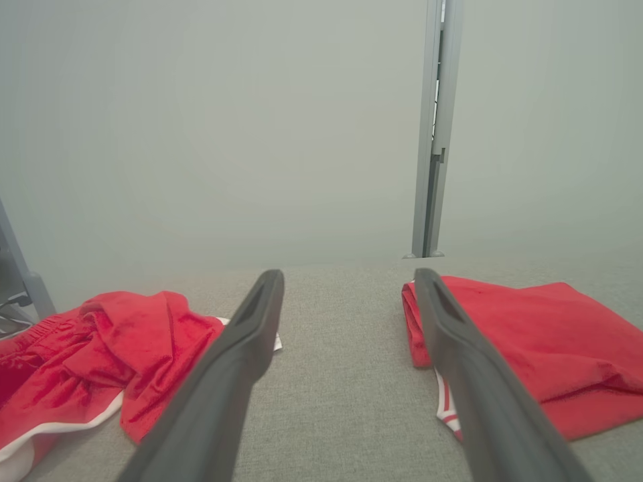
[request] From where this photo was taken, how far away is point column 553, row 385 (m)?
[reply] ~0.215 metres
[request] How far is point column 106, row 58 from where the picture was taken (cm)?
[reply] ~67.0 centimetres
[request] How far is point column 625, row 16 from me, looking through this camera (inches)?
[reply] ~24.1 inches
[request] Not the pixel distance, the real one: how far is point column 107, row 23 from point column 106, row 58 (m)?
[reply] ~0.062 metres
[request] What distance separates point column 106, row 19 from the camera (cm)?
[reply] ~64.5 centimetres
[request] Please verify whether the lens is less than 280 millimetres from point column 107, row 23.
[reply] nope
